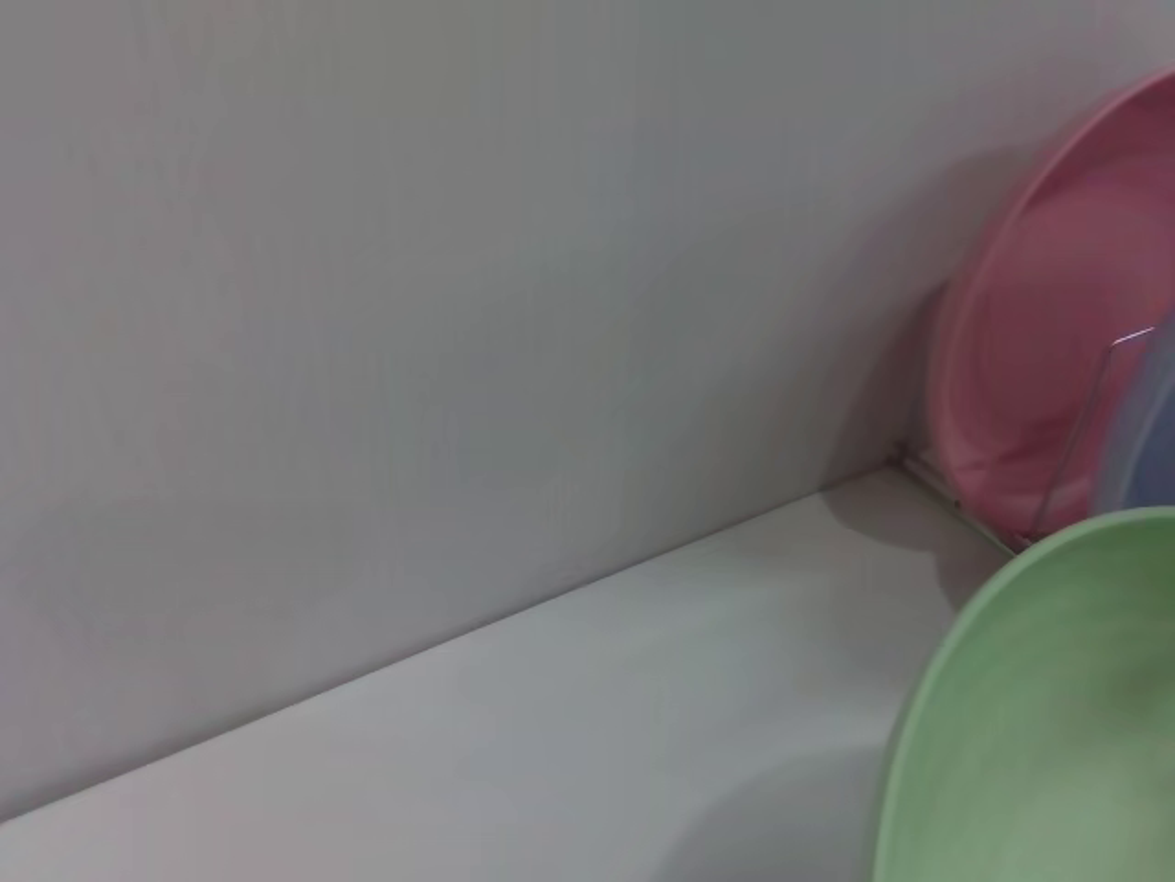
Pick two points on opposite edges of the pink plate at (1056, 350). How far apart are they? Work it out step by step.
Physical size ≈ 17.5 cm
Edge pixels: (971, 518), (1153, 80)
Size in the image = √((1153 − 971)² + (518 − 80)²) = 474 px
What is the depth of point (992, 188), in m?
0.463
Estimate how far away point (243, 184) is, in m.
0.299
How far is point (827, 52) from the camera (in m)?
0.373
